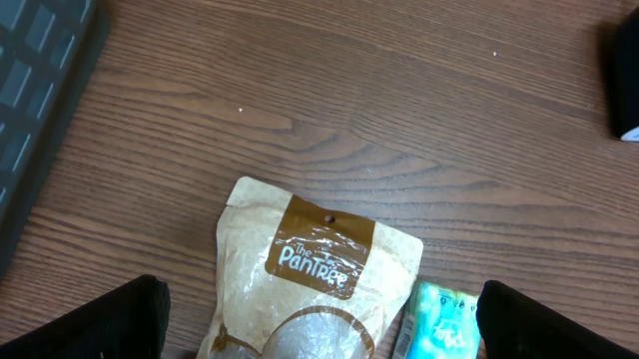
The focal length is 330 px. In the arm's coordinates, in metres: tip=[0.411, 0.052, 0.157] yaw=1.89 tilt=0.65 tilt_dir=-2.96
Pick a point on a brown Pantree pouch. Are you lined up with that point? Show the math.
Brown Pantree pouch: at (318, 265)
Going straight down, the gripper lands at: (299, 263)
Error right in the picture ~ 0.013 m
Error up in the picture ~ -0.001 m
Picture right, in the arm's axes = (cos(yaw), sin(yaw)) = (cos(1.89), sin(1.89)) = (-0.314, 0.949)
Picture up, in the arm's axes = (-sin(yaw), cos(yaw)) = (-0.949, -0.314)
Move = error right * picture right + error up * picture up = 0.013 * (-0.314, 0.949) + (-0.001) * (-0.949, -0.314) = (-0.003, 0.013) m
New position = tip + move = (0.411, 0.052) + (-0.003, 0.013) = (0.408, 0.065) m
Length of the move = sqrt((-0.003)**2 + 0.013**2) = 0.013 m
Lined up (within 0.02 m)? 0.013 < 0.02, so yes
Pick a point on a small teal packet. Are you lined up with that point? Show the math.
Small teal packet: at (440, 335)
Going straight down, the gripper lands at: (299, 263)
Error right in the picture ~ 0.101 m
Error up in the picture ~ -0.050 m
Picture right, in the arm's axes = (cos(yaw), sin(yaw)) = (cos(1.89), sin(1.89)) = (-0.314, 0.949)
Picture up, in the arm's axes = (-sin(yaw), cos(yaw)) = (-0.949, -0.314)
Move = error right * picture right + error up * picture up = 0.101 * (-0.314, 0.949) + (-0.050) * (-0.949, -0.314) = (0.016, 0.112) m
New position = tip + move = (0.411, 0.052) + (0.016, 0.112) = (0.427, 0.164) m
Length of the move = sqrt(0.016**2 + 0.112**2) = 0.113 m
Lined up (within 0.02 m)? 0.113 >= 0.02, so no
